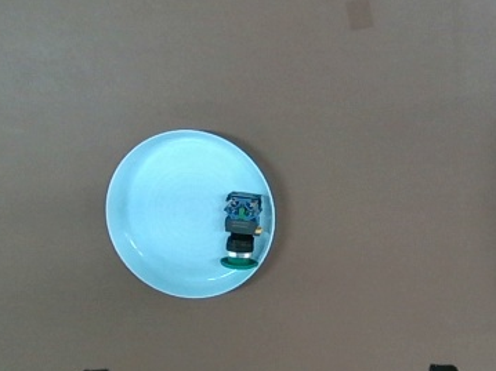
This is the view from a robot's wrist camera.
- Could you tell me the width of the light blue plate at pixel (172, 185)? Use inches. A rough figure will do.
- 7 inches.
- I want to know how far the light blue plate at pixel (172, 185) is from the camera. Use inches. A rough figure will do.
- 23 inches.
